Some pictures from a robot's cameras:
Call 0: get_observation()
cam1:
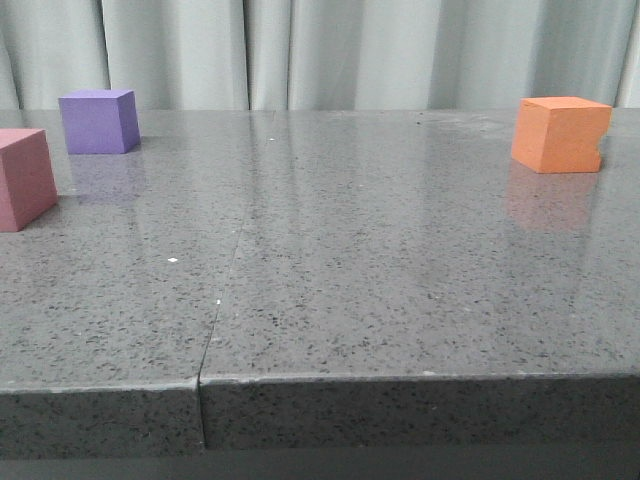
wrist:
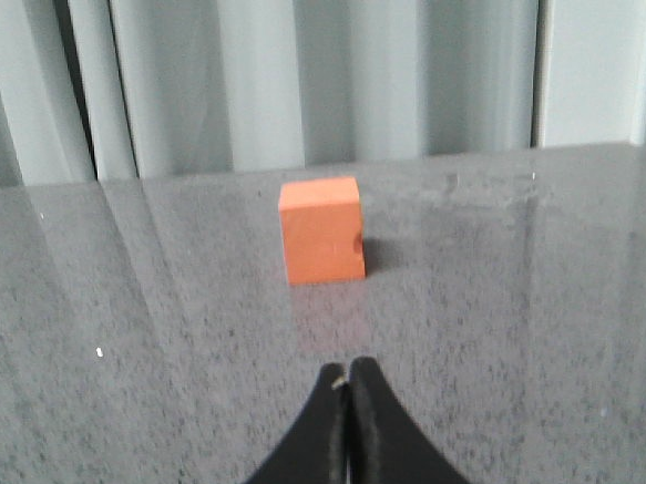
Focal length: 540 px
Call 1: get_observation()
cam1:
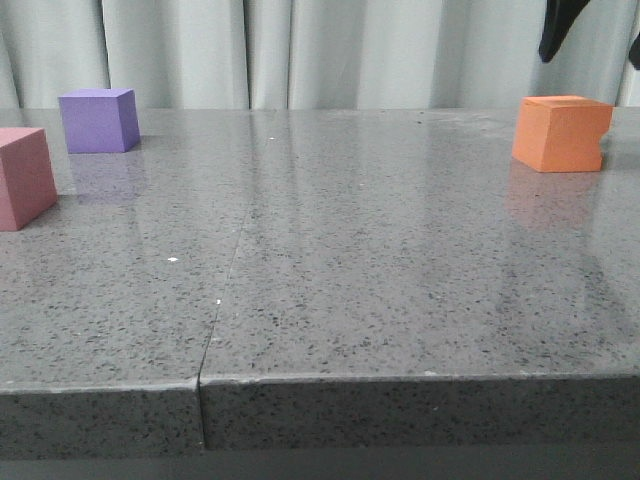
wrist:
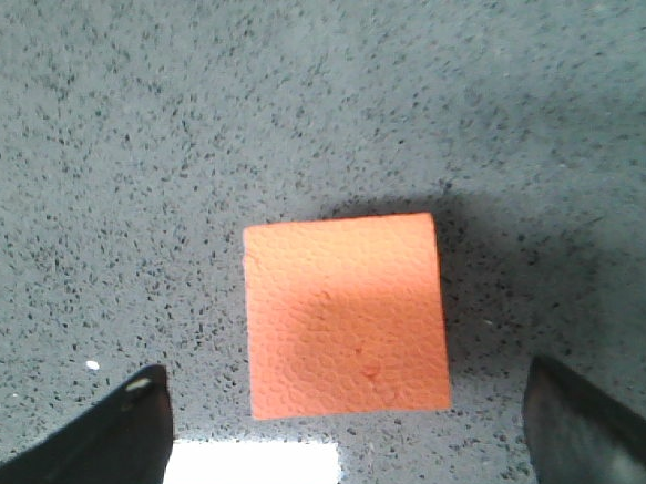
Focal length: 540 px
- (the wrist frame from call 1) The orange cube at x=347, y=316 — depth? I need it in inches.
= 6.6
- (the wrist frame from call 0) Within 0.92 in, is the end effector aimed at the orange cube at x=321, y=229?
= no
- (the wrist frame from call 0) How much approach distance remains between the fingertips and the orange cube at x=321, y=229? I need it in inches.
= 11.0
